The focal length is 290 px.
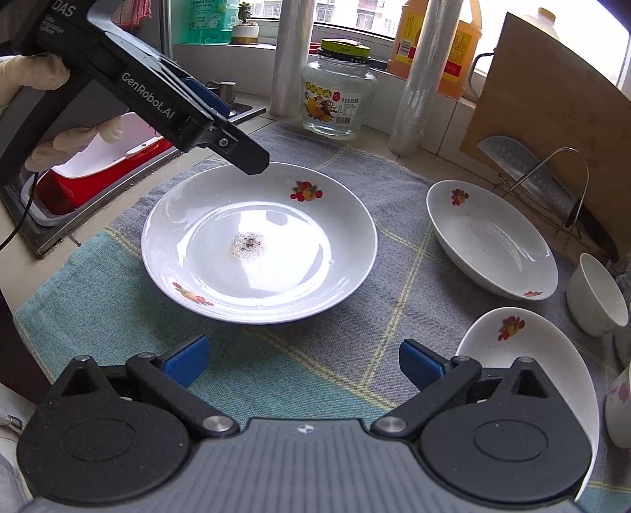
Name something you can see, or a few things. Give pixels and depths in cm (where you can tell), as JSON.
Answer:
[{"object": "glass jar", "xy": [339, 95]}, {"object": "checked cloth", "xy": [339, 367], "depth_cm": 18.8}]

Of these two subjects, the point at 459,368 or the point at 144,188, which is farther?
the point at 144,188

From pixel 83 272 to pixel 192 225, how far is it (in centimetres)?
10.9

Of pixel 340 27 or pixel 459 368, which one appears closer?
pixel 459 368

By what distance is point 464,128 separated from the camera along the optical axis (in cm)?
39.4

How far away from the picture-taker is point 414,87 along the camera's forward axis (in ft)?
1.11

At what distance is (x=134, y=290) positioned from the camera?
0.658ft

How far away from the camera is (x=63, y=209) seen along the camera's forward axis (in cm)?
27.8

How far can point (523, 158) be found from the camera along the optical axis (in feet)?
0.98

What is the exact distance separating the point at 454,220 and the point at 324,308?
230mm

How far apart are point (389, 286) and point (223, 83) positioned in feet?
1.39

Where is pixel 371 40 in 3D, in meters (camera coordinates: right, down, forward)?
(0.135, -0.468, 0.450)

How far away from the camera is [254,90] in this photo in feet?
1.72

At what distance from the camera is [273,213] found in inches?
10.62

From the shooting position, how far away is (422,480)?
0.124 feet

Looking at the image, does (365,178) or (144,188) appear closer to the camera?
(144,188)

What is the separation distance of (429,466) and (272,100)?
0.53m

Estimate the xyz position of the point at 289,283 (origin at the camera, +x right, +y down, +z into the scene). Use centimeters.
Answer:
(-1.2, 0.9, 22.2)
